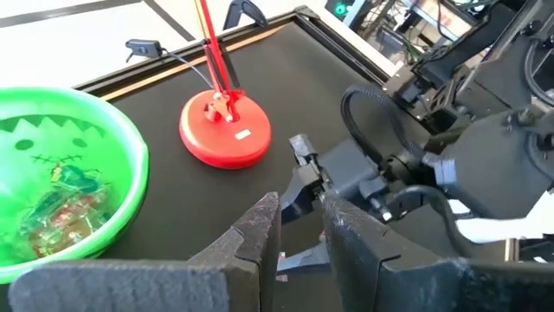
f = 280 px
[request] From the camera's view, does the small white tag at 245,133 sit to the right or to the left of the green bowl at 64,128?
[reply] Right.
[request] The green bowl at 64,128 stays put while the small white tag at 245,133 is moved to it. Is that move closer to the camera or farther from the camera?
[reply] Closer.
